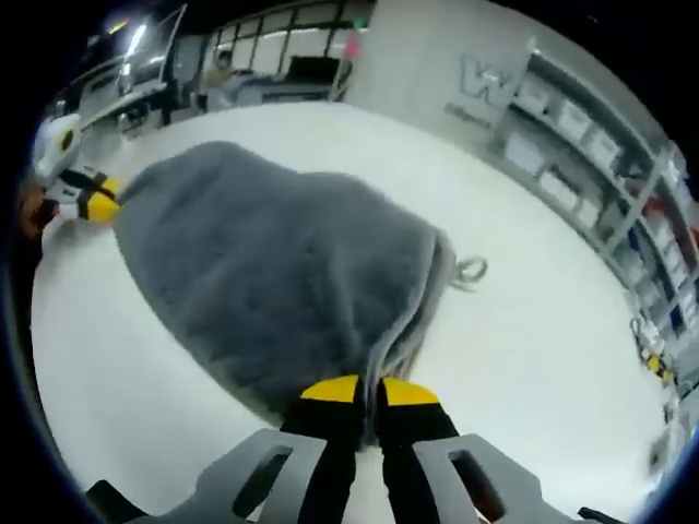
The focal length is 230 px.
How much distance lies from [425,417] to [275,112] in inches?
29.18

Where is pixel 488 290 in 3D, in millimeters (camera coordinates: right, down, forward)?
(131, 19, 221)

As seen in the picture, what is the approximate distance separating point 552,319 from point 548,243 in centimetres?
28.3

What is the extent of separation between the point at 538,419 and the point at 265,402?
0.708ft

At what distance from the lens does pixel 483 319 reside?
7.54 inches

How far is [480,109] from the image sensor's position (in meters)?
1.862

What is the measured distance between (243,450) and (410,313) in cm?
11.4

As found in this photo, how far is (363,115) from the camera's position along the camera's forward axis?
740 millimetres

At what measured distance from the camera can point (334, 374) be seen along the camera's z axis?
0.366 ft

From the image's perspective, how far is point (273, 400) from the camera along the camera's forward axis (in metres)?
0.102

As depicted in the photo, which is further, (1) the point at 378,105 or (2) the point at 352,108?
(1) the point at 378,105

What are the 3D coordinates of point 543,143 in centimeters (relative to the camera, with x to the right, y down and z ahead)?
(192.7, -139.6, 164.4)

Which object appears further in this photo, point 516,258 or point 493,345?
point 516,258

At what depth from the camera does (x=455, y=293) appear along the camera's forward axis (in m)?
0.205

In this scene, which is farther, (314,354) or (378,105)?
(378,105)

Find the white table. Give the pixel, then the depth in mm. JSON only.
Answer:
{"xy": [524, 359], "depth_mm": 171}

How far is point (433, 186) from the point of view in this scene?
37.2cm

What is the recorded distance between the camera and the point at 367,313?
5.23 inches
